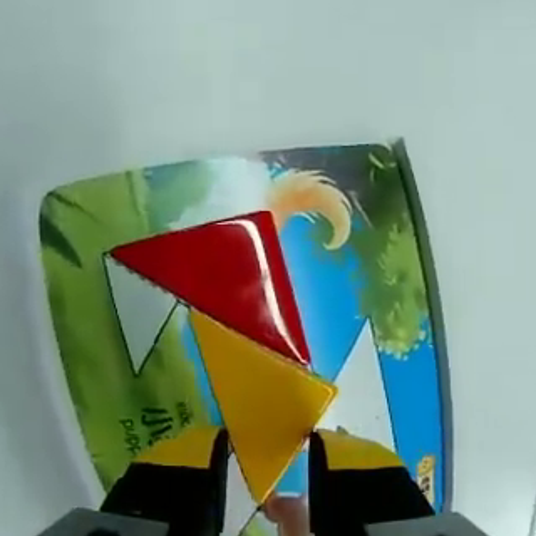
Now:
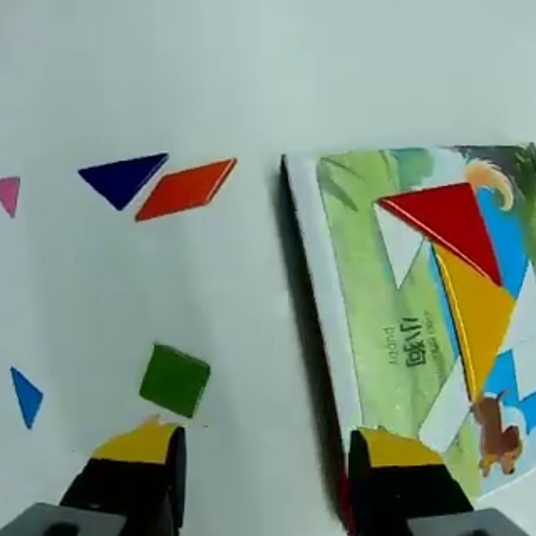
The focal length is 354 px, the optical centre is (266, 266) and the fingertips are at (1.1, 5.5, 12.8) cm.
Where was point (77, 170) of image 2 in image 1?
out of view
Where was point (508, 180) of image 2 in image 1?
[346, 199]
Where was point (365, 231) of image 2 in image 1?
[93, 297]
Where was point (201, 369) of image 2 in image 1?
out of view
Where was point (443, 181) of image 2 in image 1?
[221, 212]
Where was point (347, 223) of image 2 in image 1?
[69, 287]
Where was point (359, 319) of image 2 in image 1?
[89, 408]
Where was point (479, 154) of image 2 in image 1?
[301, 163]
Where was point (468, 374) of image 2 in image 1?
[247, 474]
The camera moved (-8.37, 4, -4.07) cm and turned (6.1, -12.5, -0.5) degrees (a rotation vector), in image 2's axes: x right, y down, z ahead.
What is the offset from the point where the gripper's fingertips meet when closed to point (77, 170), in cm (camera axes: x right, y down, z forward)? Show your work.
Same point in image 1: out of view, so can't triangulate
Depth by eye ≈ 19.0 cm
Right of the camera ≈ -11.6 cm
Down from the camera ≈ -6.0 cm
Offset = (right, down, depth) - fingertips = (-11.6, -6.0, 19.0) - (1.1, 5.5, 12.8) = (-12.7, -11.5, 6.2) cm
Between the fingers? no
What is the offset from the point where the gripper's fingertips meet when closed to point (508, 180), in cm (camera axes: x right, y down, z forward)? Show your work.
Same point in image 1: (346, 199)
Lens distortion: too large to triangulate
Depth by eye ≈ 17.3 cm
Right of the camera ≈ 14.6 cm
Down from the camera ≈ -5.2 cm
Offset = (right, down, depth) - fingertips = (14.6, -5.2, 17.3) - (1.1, 5.5, 12.8) = (13.5, -10.7, 4.5) cm
Between the fingers? no
